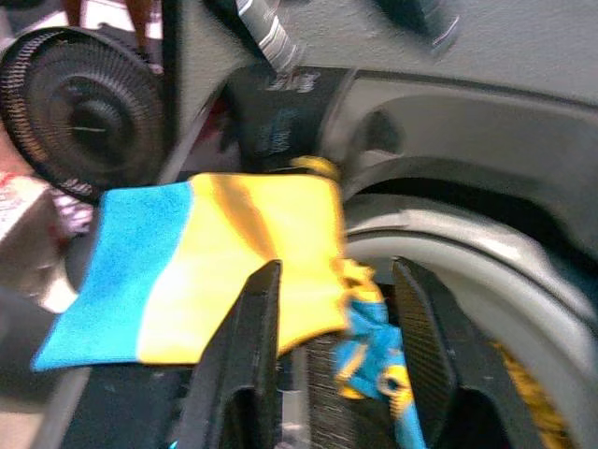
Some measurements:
- Could you work out the distance between the point at column 542, row 318 and the point at column 537, row 240 (mm)? A rough figure will do.
- 75 mm
- For this image, determine the depth of the point at column 542, row 318. (Unit: mm) A rough figure will do.
- 363 mm
- What's the camera's distance to the point at column 322, row 81 (mm)? A rough figure will do.
- 294 mm
- closer to camera: the point at column 116, row 354 or the point at column 121, row 67?
- the point at column 116, row 354
- The point at column 116, row 354 and the point at column 558, row 412: distance (mm)? A rough figure will do.
- 423 mm
- How distant is the point at column 322, row 81 from the point at column 121, row 67 (mm)? A rough figure will do.
- 484 mm
- what depth is the point at column 543, row 189 at
(Unit: mm) A rough figure will do.
- 334 mm
- Report the depth value at the point at column 558, row 412. (Unit: mm) A rough figure will do.
- 379 mm
